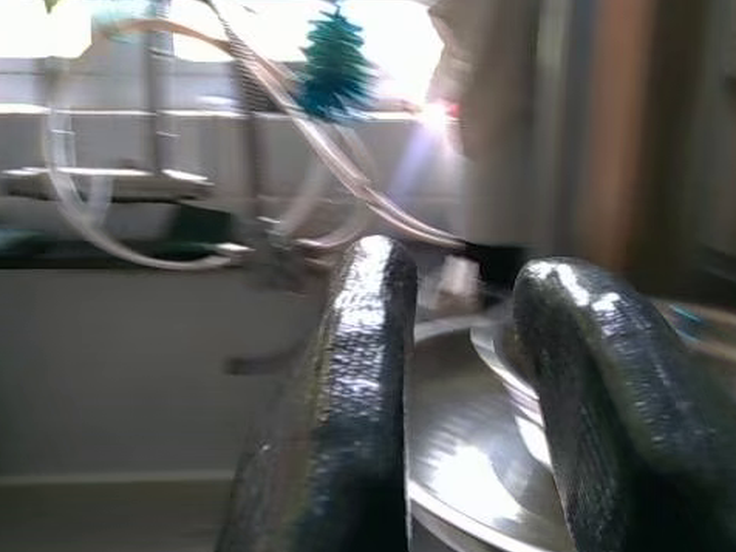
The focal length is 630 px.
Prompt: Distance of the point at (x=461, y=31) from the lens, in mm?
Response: About 488 millimetres.

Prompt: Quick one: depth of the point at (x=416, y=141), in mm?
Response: 593 millimetres from the camera.

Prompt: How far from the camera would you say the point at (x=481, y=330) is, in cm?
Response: Close to 25.3 centimetres.

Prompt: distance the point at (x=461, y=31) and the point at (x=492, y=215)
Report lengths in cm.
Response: Just about 15.1 centimetres.

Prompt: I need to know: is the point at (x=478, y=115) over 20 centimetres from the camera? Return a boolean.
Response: True

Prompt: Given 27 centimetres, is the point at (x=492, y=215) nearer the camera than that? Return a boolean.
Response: False

